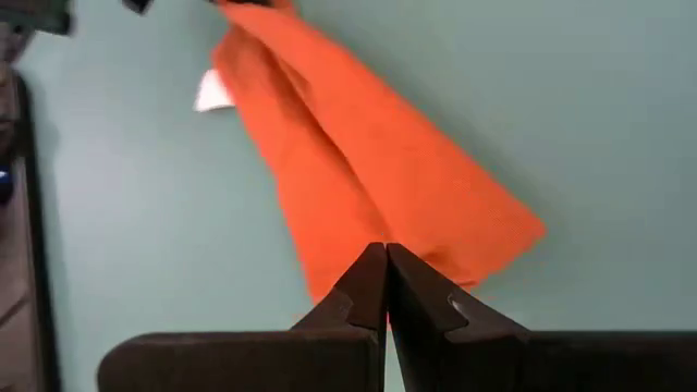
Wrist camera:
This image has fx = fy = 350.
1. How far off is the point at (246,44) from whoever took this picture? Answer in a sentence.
The photo places the point at (246,44) at a depth of 9.7 inches.
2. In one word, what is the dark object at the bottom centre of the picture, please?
Gripper
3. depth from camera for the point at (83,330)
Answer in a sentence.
The range from the camera to the point at (83,330) is 14.4 inches.
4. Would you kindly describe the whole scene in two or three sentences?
A bright orange cloth with a long fold is stretched over a plain, pale green-grey surface, with a small white piece beside it near the top. Black gripper fingers reach in from the bottom edge. Dark, blurry items are partly visible along the left side and at the top left.
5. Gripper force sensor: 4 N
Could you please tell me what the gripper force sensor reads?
4 N
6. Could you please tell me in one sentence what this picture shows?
A piece of bright orange fabric lies across a pale green-grey surface, seen from above a dark gripper.
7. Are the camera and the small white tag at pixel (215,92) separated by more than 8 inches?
Yes.
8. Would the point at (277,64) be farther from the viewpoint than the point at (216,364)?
Yes.
